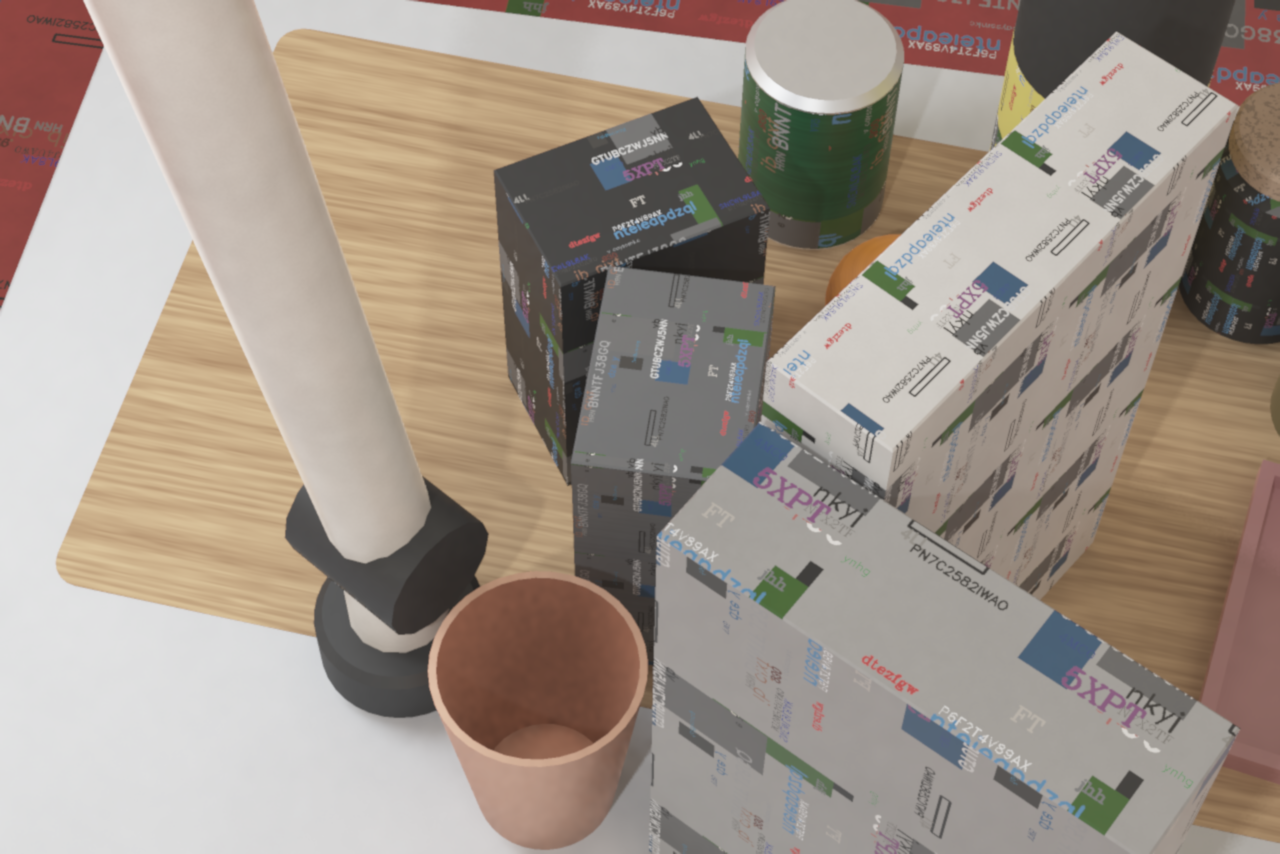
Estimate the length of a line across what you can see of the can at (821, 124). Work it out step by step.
Actual size ~ 7.2 cm
Endpoints: (740, 119), (893, 129)
Apparent size = sqrt((893 - 740)**2 + (129 - 119)**2) = 153 px
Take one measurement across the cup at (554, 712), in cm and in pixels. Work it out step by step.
Actual size ~ 8.2 cm
Endpoints: (429, 677), (631, 734)
Apparent size = sqrt((631 - 429)**2 + (734 - 677)**2) = 210 px
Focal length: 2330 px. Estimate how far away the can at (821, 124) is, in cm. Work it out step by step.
Depth = focal length * actual size / apparent size = 2330 * 7.2 / 153 = 109.6 cm
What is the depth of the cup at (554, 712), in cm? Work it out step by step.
Depth = focal length * actual size / apparent size = 2330 * 8.2 / 210 = 91.0 cm
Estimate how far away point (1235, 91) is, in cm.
212.2
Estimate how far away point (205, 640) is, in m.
1.031
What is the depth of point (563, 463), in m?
1.065
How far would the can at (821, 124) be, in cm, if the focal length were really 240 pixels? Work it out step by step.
Depth = focal length * actual size / apparent size = 240 * 7.2 / 153 = 11.3 cm
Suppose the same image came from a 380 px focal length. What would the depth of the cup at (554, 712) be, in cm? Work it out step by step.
Depth = focal length * actual size / apparent size = 380 * 8.2 / 210 = 14.8 cm
